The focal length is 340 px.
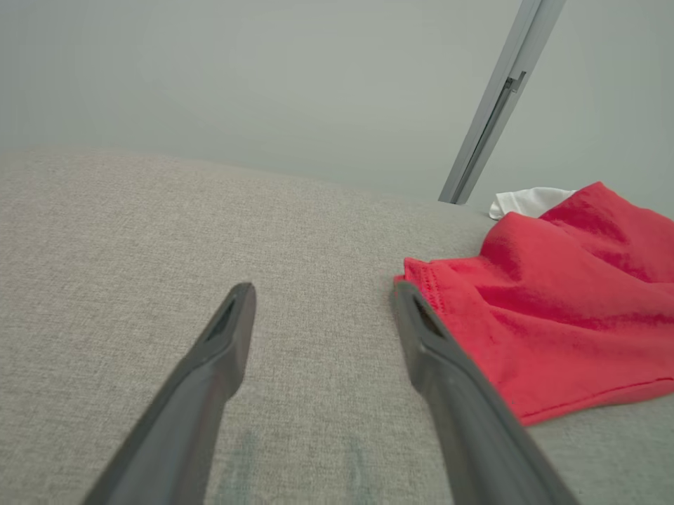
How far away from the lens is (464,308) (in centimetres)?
19.7

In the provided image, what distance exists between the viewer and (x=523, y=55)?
58.8 centimetres

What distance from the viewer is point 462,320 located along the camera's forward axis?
0.193m

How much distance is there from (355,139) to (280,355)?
54.8 cm

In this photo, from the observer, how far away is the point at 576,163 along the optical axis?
69.5 centimetres

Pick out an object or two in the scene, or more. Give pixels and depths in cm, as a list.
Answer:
- garment (584,308): 22.4 cm

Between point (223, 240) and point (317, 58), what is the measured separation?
451mm

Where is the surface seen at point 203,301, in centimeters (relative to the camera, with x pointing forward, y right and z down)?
(20.1, -7.8, 2.9)

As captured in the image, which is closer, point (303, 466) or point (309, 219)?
point (303, 466)

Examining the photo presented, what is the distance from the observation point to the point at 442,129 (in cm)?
64.9

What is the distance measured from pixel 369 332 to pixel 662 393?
18.9 cm

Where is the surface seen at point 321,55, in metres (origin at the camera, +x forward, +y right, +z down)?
(0.574, -0.024, -0.322)

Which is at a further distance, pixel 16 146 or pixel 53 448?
pixel 16 146

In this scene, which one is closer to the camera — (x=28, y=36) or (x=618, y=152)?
(x=28, y=36)

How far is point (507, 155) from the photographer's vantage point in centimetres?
68.8

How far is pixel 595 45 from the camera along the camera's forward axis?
0.576 metres

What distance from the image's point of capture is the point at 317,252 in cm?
26.1

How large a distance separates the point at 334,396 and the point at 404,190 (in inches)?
23.62
